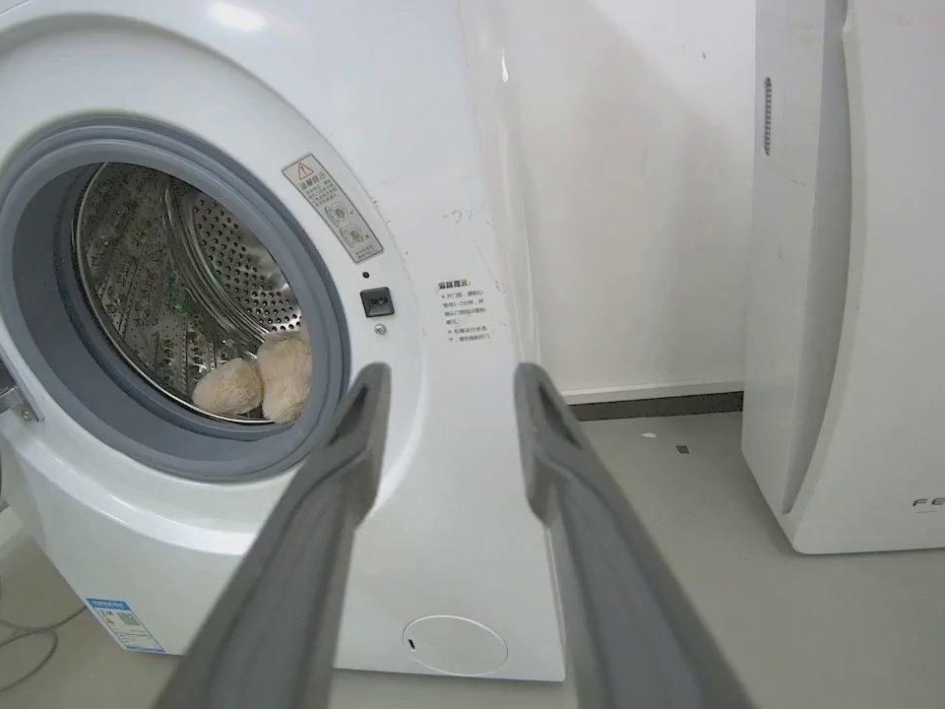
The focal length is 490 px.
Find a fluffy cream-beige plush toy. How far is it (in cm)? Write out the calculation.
Location: (224, 395)
Opposite edges: (198, 406), (260, 375)
Size in pixels = sqrt((260 - 198)^2 + (406 - 375)^2) = 69 px
Actual size: about 8.1 cm
Distance = focal length * actual size / size in pixels = 490 * 8.1 / 69 = 57.5 cm
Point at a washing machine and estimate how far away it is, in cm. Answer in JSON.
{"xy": [45, 267], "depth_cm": 46.7}
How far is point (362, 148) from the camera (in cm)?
30.5
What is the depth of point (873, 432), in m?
0.505
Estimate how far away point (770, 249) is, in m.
0.569
